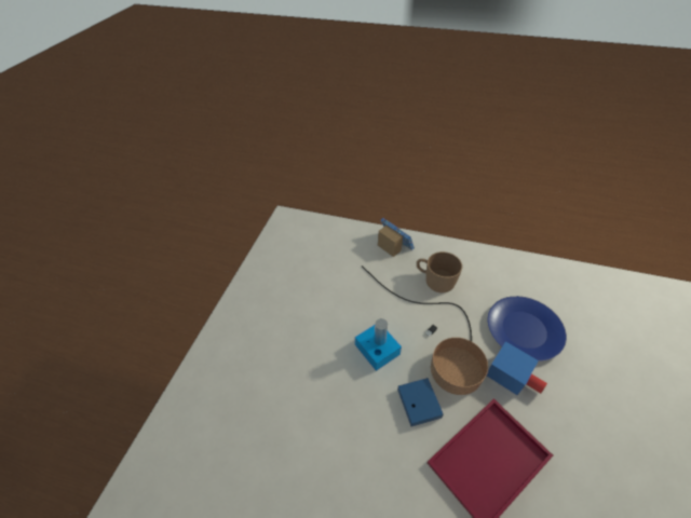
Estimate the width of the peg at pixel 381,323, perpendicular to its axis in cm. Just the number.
3
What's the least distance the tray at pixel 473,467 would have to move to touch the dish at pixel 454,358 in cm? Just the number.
4
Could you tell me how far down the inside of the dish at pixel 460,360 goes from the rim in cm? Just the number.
4
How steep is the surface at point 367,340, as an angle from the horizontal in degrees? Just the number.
3
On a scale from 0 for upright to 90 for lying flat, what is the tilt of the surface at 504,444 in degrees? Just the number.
90
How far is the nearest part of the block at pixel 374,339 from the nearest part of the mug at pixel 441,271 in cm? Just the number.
19
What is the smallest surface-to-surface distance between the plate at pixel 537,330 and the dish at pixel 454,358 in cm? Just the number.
6
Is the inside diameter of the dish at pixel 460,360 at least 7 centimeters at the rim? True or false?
True.
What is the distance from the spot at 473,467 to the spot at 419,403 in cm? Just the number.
15
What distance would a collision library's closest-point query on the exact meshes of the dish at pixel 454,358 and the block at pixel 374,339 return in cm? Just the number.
7
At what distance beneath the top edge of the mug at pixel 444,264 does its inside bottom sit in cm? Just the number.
7
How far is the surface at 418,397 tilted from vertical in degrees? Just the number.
90
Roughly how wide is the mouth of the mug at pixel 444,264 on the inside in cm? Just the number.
8
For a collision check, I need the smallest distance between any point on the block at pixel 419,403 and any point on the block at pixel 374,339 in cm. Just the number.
6
